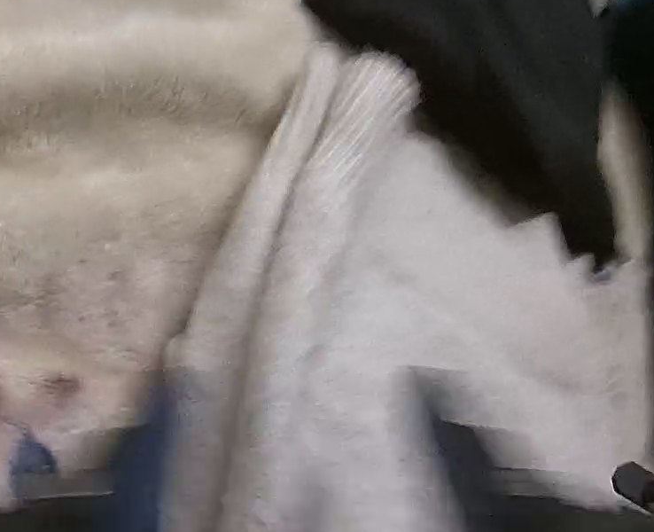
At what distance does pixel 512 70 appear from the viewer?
26.5cm

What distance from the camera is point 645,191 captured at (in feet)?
1.815

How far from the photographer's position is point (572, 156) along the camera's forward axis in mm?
313

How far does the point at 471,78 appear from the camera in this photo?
9.89 inches

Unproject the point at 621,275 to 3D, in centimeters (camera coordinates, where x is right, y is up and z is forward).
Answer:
(29.4, -1.3, 48.8)

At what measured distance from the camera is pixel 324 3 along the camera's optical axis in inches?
8.80

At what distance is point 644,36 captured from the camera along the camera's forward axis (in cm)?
47.4

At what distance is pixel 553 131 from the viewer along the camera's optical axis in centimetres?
29.5

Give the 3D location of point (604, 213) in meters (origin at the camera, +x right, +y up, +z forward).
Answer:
(0.195, 0.034, 0.346)

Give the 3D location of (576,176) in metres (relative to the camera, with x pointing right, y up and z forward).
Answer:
(0.159, 0.055, 0.319)

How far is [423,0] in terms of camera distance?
22.7cm

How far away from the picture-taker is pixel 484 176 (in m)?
0.296
